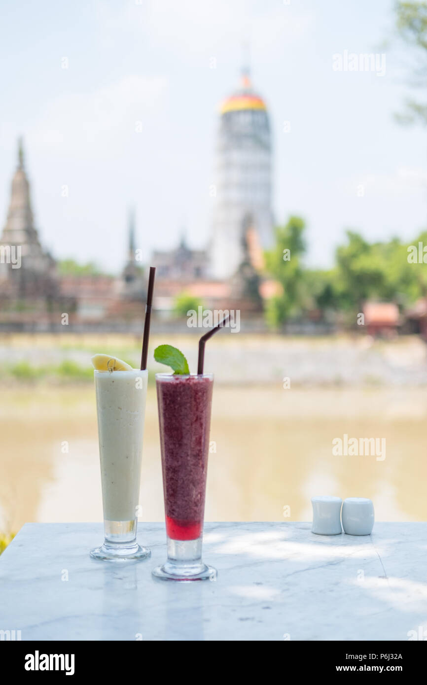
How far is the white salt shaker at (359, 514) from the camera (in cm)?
122.2
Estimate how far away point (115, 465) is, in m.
1.088
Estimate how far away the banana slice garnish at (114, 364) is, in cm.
109.6
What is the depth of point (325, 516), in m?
1.227
